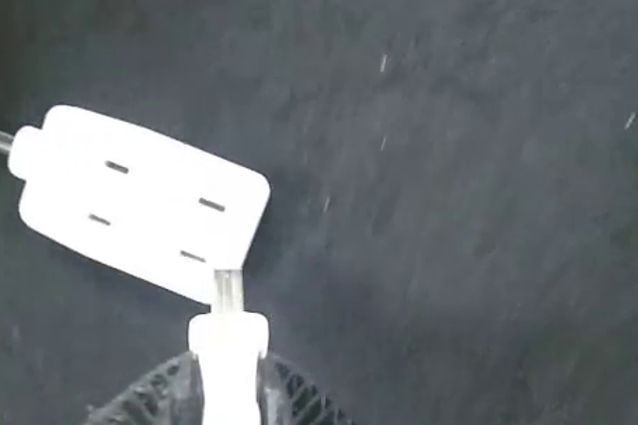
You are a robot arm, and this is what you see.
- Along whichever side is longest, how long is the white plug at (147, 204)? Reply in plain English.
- Tip to tip, the white plug at (147, 204) measures about 58 mm.
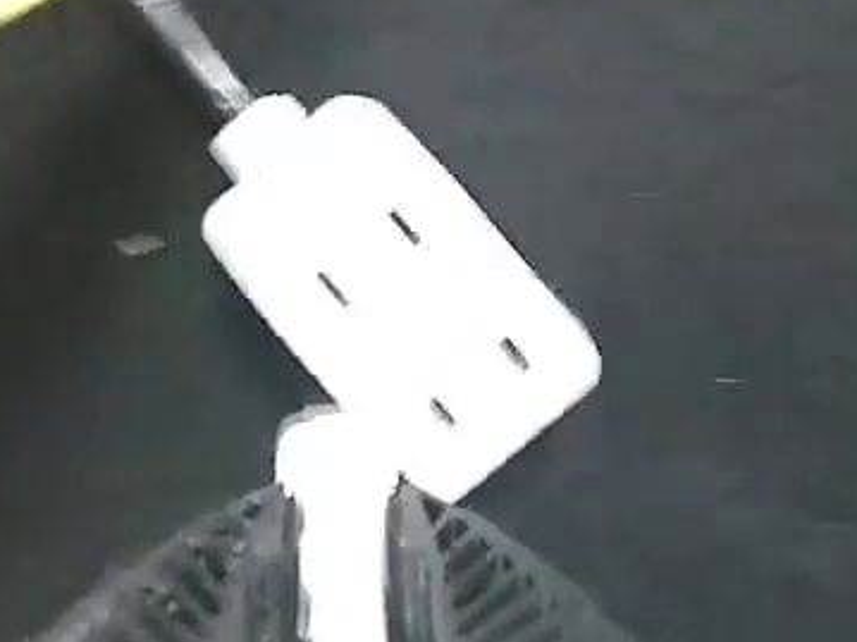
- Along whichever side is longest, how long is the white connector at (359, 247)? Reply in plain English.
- Tip to tip, the white connector at (359, 247) measures about 57 mm.
